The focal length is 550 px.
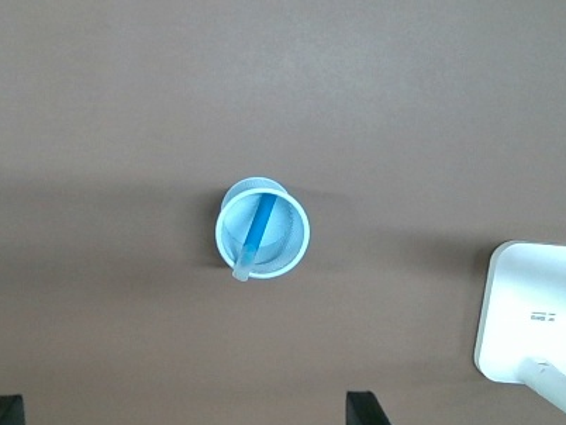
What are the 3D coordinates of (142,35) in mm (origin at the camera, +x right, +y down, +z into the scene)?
(-152, -191, 573)

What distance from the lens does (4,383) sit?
62.4 cm

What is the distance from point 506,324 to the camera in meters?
0.661

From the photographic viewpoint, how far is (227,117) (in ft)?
1.964

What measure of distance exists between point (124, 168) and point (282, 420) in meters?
0.358

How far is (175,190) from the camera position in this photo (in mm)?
607

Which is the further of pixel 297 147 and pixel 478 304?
pixel 478 304

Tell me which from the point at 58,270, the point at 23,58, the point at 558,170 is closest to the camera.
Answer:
the point at 23,58

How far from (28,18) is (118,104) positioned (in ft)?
0.434

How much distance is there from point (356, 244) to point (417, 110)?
164mm

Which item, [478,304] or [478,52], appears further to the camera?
[478,304]

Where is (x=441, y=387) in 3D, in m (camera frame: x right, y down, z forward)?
(0.189, 0.212, 0.683)

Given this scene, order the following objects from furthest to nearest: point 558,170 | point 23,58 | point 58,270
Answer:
point 558,170 → point 58,270 → point 23,58

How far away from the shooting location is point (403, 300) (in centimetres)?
65.8

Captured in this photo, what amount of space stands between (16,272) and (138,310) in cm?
14.9

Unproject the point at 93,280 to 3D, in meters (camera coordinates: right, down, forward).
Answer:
(-0.220, 0.079, 0.614)

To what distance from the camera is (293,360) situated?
25.87 inches

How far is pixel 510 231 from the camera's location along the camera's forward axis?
0.656 meters

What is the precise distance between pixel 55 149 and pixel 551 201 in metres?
0.565

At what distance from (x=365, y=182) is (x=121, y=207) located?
0.908 feet

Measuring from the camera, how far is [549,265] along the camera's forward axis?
65.5cm

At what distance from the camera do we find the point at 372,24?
23.56 inches

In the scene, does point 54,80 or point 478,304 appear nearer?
point 54,80
